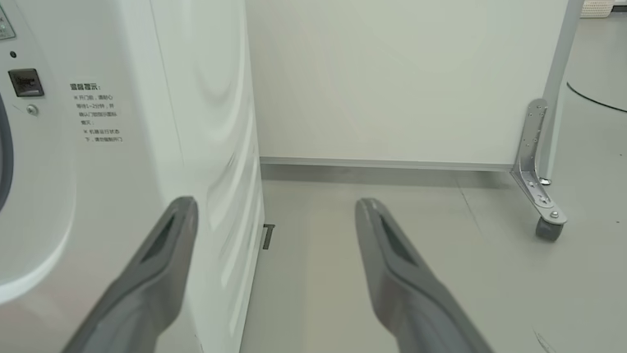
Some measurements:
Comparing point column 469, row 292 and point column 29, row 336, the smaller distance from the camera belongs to point column 29, row 336.
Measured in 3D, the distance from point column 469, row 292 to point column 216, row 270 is 45.6 cm.
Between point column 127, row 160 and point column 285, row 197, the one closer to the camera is point column 127, row 160.
